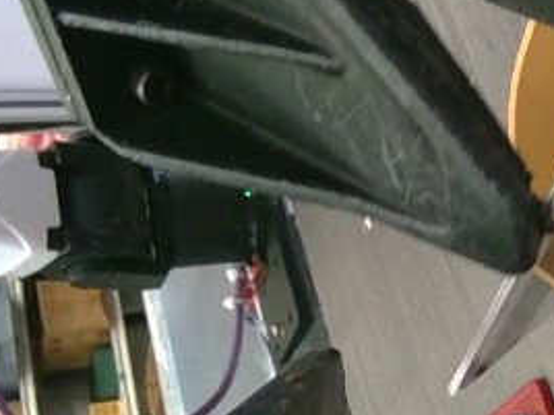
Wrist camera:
**Depth reading at the spot at (131,145)? I need it in cm. Digits only.**
15.2

**Let me know the depth of the spot at (158,153). I need it in cm. Digits only.**
15.0

**The spot at (323,347) or the spot at (379,215), farther from camera?**
spot at (323,347)

**Which is the far one, the spot at (335,236) or the spot at (110,345)?**
spot at (110,345)

